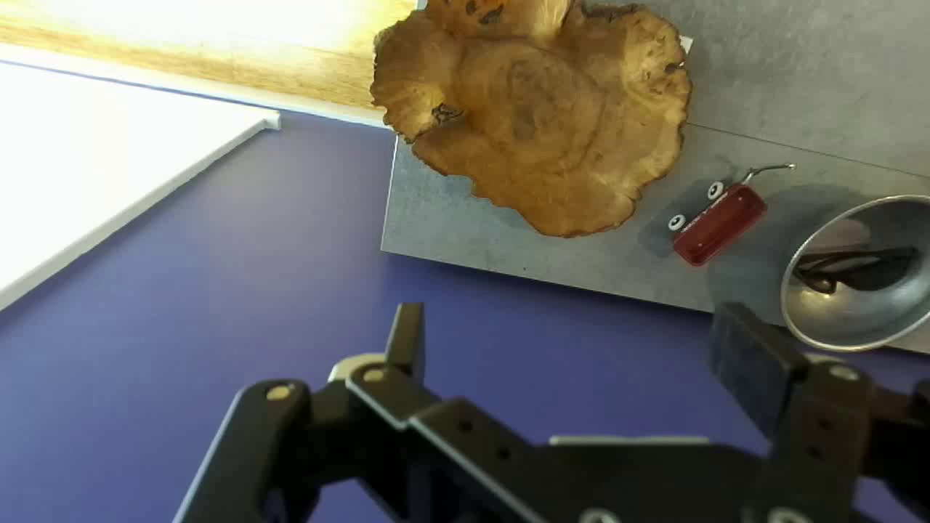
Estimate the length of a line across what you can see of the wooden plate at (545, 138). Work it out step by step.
True size ≈ 30.3 cm
Edge pixels: (376, 106), (683, 126)
Apparent size = √((683 − 376)² + (126 − 106)²) = 308 px
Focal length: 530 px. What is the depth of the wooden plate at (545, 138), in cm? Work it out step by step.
Depth = focal length × true size ÷ apparent size = 530 × 30.3 ÷ 308 = 52.1 cm
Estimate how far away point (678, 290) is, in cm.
67.7
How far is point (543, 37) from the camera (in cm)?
50.9
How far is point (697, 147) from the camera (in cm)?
58.7
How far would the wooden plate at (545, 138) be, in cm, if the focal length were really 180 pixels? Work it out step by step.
Depth = focal length × true size ÷ apparent size = 180 × 30.3 ÷ 308 = 17.7 cm
